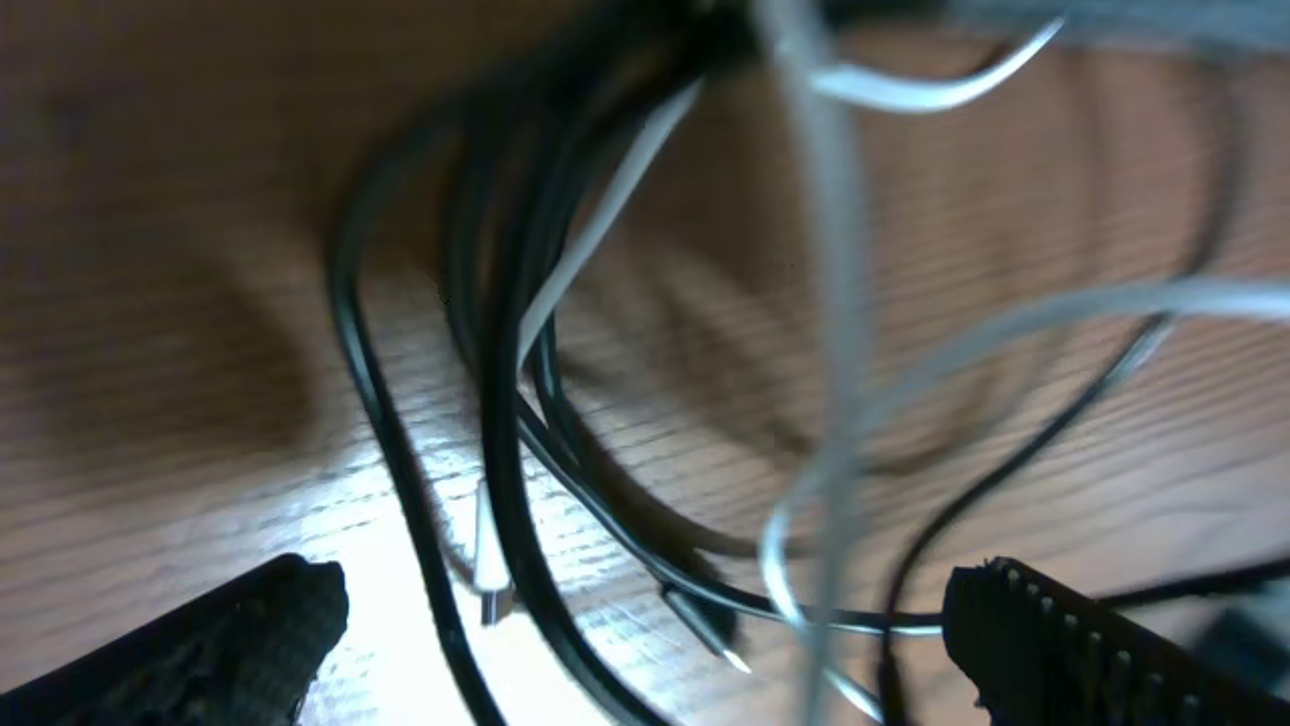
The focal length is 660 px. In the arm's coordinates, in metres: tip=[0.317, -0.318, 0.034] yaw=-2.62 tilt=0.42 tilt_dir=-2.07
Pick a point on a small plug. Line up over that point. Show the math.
Small plug: at (710, 618)
Spot straight below the gripper: (573, 485)
Offset right in the picture ~ 0.032 m
Offset up in the picture ~ -0.038 m
Picture right, in the arm's axes = (cos(yaw), sin(yaw)) = (cos(-2.62), sin(-2.62)) = (-0.867, -0.498)
Picture up, in the arm's axes = (-sin(yaw), cos(yaw)) = (0.498, -0.867)
Move = offset right * picture right + offset up * picture up = 0.032 * (-0.867, -0.498) + (-0.038) * (0.498, -0.867) = (-0.047, 0.017) m
New position = tip + move = (0.317, -0.318) + (-0.047, 0.017) = (0.270, -0.301) m
Length of the move = sqrt((-0.047)**2 + 0.017**2) = 0.050 m
Lined up before moving (within 0.02 m)? 0.050 >= 0.02, so no
